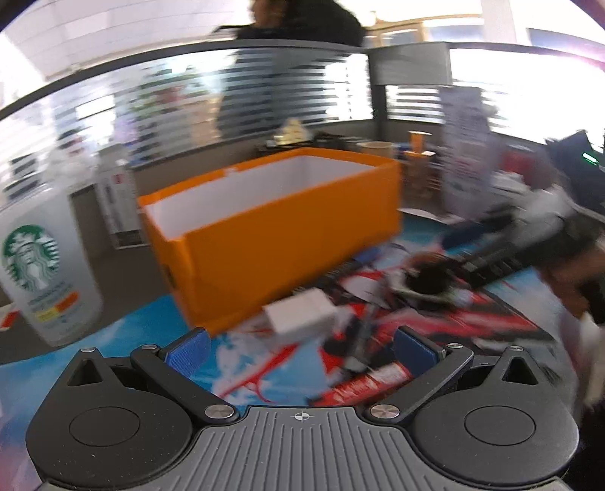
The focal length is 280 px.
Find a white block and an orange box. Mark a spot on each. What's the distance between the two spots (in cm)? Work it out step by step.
White block: at (307, 314), depth: about 23.2 cm
Orange box: at (236, 236), depth: about 21.9 cm
Gap across the image: about 8.5 cm
Depth gap = 23.2 - 21.9 = 1.3 cm
Straight-line distance = sqrt(gap across the image^2 + depth gap^2) = sqrt(8.5^2 + 1.3^2) = 8.6 cm
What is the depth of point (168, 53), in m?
0.375
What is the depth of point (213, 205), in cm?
39.4
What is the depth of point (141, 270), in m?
0.370
